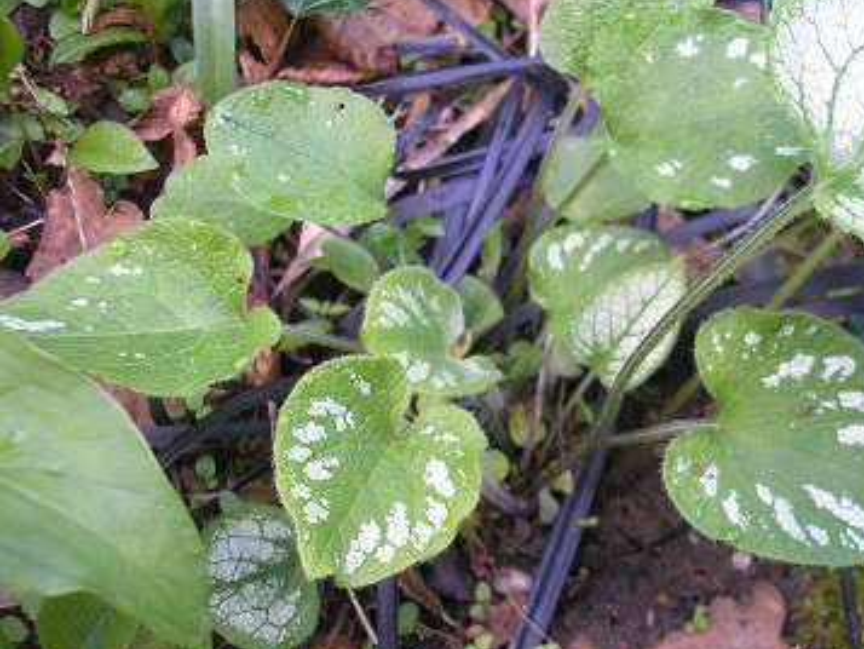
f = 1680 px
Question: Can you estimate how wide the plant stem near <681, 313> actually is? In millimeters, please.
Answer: 4 millimetres

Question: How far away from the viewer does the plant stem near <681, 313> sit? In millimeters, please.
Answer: 442 millimetres

